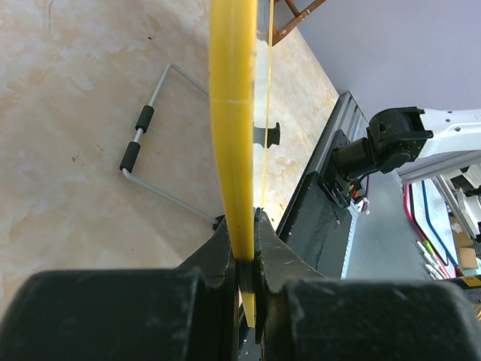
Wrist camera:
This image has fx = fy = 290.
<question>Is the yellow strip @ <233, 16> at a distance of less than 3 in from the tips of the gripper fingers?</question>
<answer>no</answer>
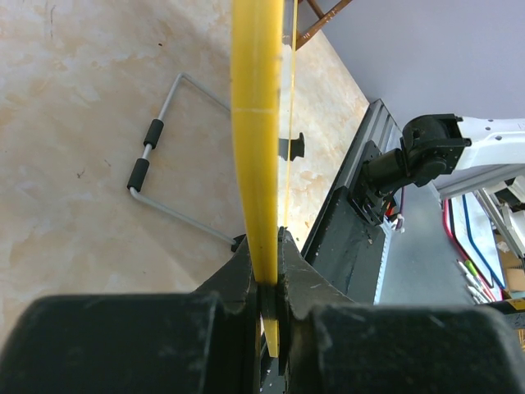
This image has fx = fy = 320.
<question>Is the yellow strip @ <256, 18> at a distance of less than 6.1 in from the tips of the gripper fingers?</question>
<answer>yes</answer>
